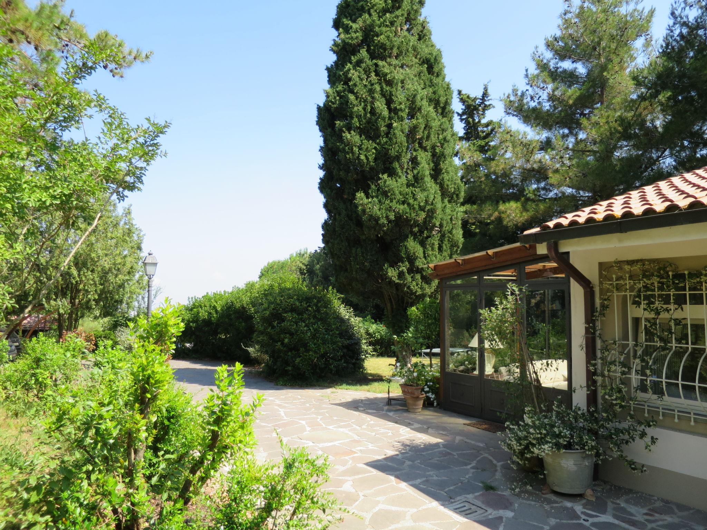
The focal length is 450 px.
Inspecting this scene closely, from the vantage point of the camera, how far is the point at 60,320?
16672 millimetres

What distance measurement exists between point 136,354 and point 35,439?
2.71m

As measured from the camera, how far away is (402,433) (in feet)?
25.7

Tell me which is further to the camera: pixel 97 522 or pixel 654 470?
pixel 654 470

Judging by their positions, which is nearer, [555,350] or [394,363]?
[555,350]

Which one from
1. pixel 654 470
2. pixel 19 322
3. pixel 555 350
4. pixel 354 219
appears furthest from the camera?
pixel 354 219

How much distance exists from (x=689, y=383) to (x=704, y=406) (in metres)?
0.26

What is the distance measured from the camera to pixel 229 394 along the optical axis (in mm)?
3207

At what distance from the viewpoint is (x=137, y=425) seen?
3.04 m

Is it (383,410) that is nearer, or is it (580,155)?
(383,410)

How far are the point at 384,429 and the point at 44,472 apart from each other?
19.1ft

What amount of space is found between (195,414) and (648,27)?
1657 cm

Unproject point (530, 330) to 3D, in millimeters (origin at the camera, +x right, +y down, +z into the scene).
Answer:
(2840, 1052, 7305)

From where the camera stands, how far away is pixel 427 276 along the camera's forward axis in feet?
44.7

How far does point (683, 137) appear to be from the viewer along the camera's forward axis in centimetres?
1124

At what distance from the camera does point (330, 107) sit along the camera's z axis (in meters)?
14.2

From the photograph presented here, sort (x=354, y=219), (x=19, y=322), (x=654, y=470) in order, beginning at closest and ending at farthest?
(x=654, y=470) → (x=19, y=322) → (x=354, y=219)

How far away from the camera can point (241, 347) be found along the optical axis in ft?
60.1

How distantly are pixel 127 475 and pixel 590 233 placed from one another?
469 cm

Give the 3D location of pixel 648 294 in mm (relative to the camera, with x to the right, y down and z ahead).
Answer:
(3369, 333, 5188)

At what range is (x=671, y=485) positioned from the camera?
195 inches

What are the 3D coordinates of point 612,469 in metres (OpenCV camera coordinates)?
(3.15, 2.49, 5.52)

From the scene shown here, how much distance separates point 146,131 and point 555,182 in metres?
11.5
